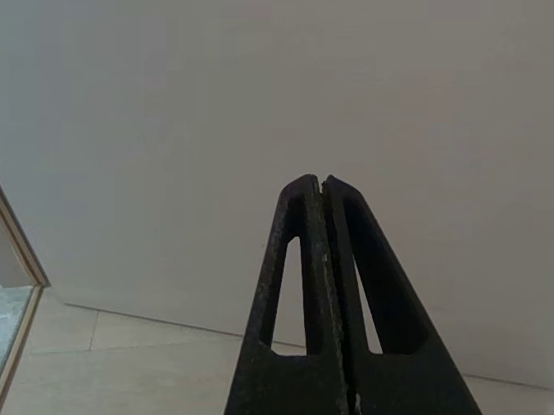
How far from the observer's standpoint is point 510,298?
738mm

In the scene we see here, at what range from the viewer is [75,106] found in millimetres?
710

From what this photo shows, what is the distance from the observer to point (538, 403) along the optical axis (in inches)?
33.03

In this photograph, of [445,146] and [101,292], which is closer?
[445,146]

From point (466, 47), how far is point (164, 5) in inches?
12.71

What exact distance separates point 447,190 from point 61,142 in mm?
530

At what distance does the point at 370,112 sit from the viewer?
1.996 ft

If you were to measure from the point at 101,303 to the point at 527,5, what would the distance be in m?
0.845

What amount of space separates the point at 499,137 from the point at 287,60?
0.816 ft

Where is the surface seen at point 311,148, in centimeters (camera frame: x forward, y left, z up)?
(65.9, -4.1, 7.3)

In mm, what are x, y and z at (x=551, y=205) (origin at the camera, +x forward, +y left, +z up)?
(628, -322, 3)

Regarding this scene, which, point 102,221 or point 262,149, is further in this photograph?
point 102,221

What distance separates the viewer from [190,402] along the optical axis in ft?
2.863

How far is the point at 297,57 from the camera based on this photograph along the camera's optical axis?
58.7 cm

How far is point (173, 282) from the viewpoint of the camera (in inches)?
35.64

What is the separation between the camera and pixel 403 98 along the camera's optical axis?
23.14 inches

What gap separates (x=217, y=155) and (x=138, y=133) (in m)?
0.111

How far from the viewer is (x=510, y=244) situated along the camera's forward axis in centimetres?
67.9

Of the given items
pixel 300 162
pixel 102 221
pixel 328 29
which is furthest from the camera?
pixel 102 221

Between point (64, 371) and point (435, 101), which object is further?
point (64, 371)

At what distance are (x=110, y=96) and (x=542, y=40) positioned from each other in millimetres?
499

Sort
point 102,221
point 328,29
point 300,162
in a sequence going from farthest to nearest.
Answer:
point 102,221 > point 300,162 > point 328,29

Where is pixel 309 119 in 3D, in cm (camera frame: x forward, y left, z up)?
(63.4, -3.8, 10.4)
